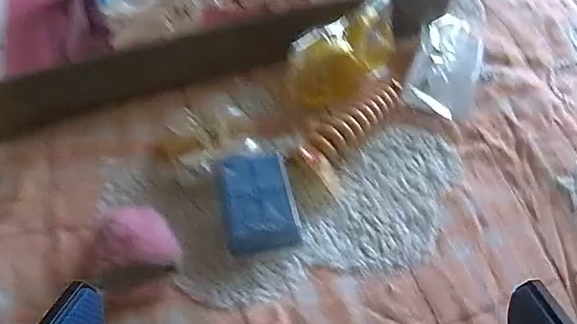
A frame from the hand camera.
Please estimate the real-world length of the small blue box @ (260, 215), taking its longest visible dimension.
My estimate is 44 mm.
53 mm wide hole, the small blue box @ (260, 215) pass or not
yes
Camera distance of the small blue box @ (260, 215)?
Roughly 208 mm.
